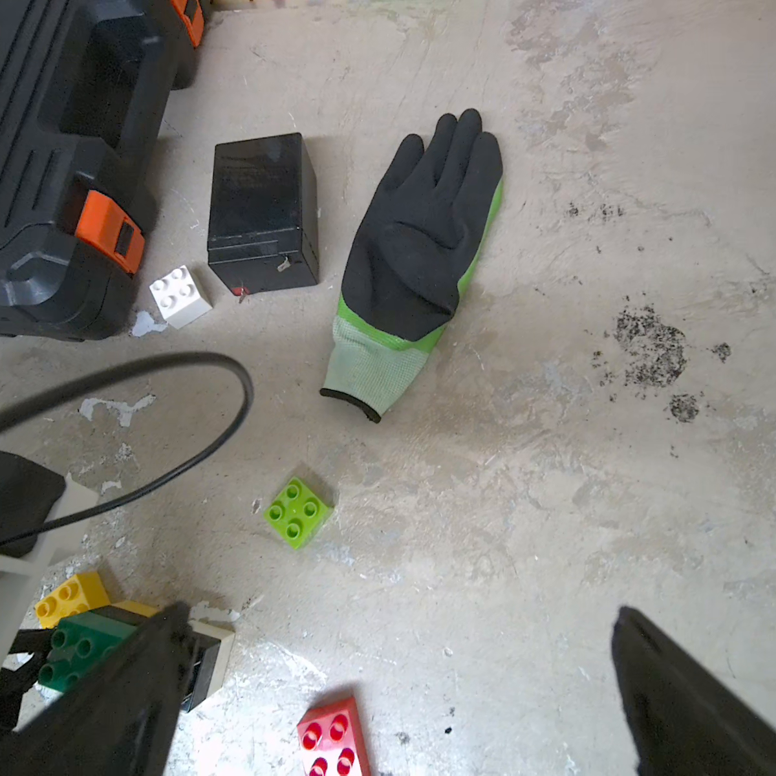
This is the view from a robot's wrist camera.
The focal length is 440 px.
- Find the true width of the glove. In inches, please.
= 3.7
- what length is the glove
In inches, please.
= 9.5
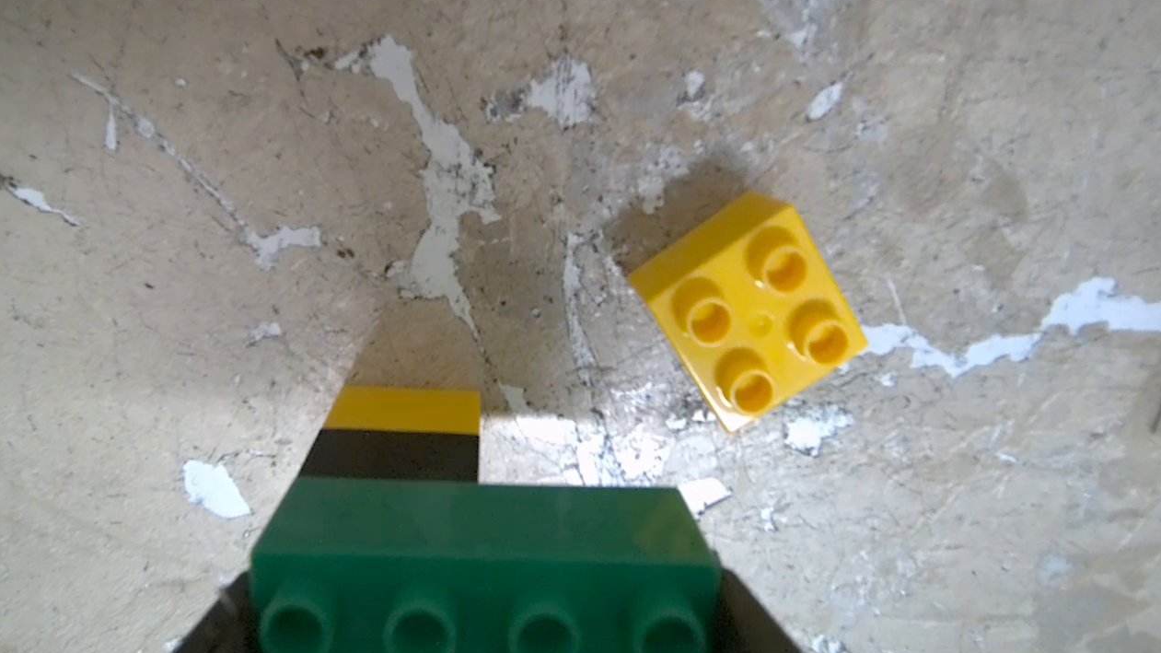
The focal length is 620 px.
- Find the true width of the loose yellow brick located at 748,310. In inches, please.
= 1.2
